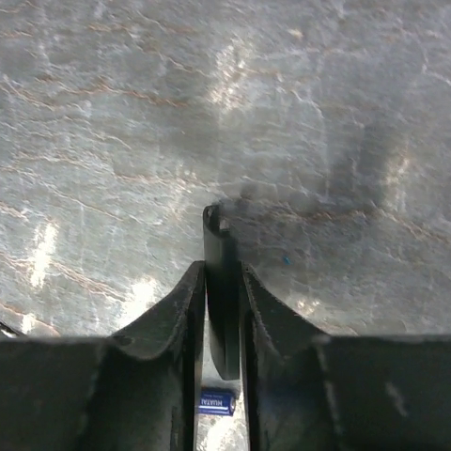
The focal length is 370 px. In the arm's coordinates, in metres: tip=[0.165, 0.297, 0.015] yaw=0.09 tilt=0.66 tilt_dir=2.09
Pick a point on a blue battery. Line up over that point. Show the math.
Blue battery: pixel (214, 401)
Where the gripper would land: (219, 271)
Error right in the image ≈ -0.004 m
Error up in the image ≈ -0.068 m
Image right, in the arm's axes = (cos(yaw), sin(yaw)) = (cos(0.09), sin(0.09)) = (0.996, 0.090)
Image up, in the arm's axes = (-sin(yaw), cos(yaw)) = (-0.090, 0.996)
Move = error right × image right + error up × image up = -0.004 × (0.996, 0.090) + (-0.068) × (-0.090, 0.996) = (0.002, -0.068) m
New position = tip + move = (0.165, 0.297) + (0.002, -0.068) = (0.167, 0.229) m
Distance to move = √(0.002² + (-0.068)²) = 0.068 m
Lined up before moving (within 0.02 m)? 0.068 ≥ 0.02, so no
